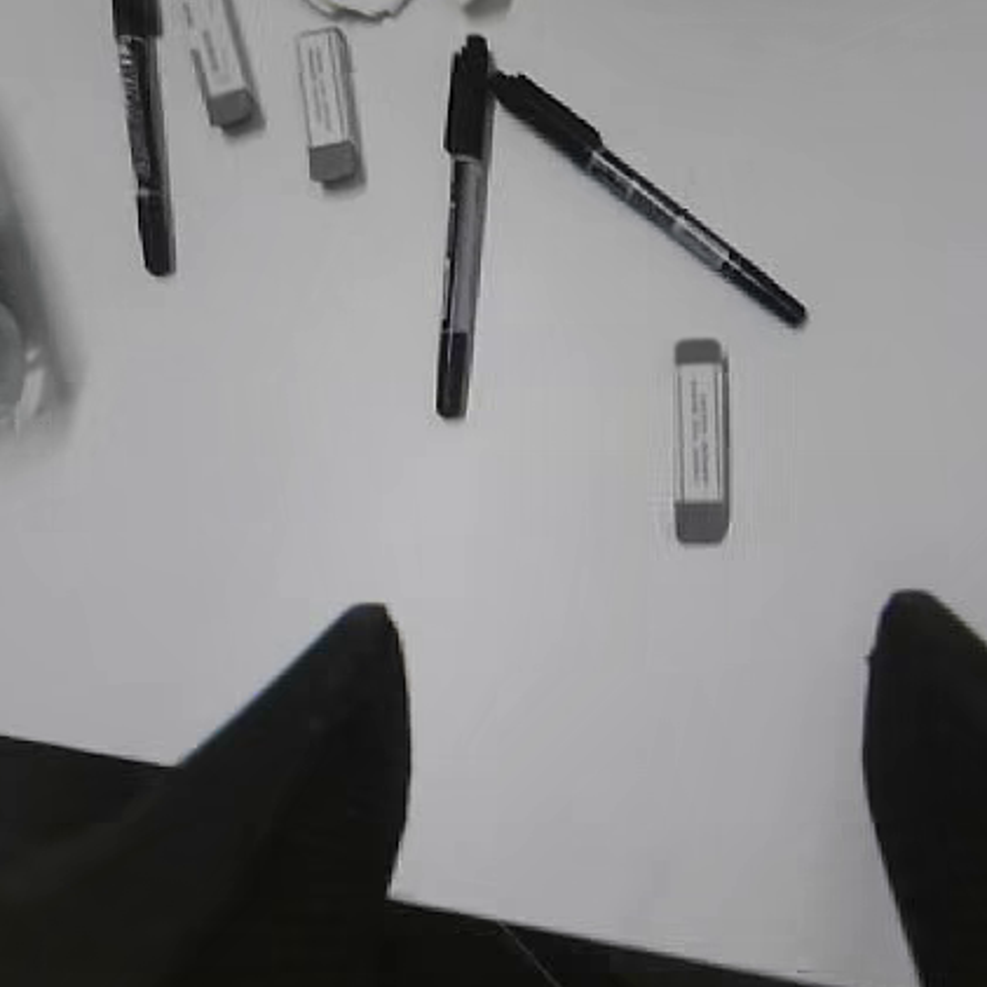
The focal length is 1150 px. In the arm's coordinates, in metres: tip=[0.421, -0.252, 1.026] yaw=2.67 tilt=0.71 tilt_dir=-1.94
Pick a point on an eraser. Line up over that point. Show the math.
Eraser: pixel (702, 439)
Where the gripper would land: (694, 744)
Error right in the picture ≈ 0.005 m
Error up in the picture ≈ 0.094 m
Picture right, in the arm's axes = (cos(yaw), sin(yaw)) = (cos(2.67), sin(2.67)) = (-0.891, 0.454)
Picture up, in the arm's axes = (-sin(yaw), cos(yaw)) = (-0.454, -0.891)
Move = error right * picture right + error up * picture up = 0.005 * (-0.891, 0.454) + 0.094 * (-0.454, -0.891) = (-0.047, -0.081) m
Goal = tip + move = (0.421, -0.252) + (-0.047, -0.081) = (0.374, -0.333) m
Distance to move = sqrt((-0.047)^2 + (-0.081)^2) = 0.094 m
Lined up before the move (within 0.02 m)? 0.094 >= 0.02, so no
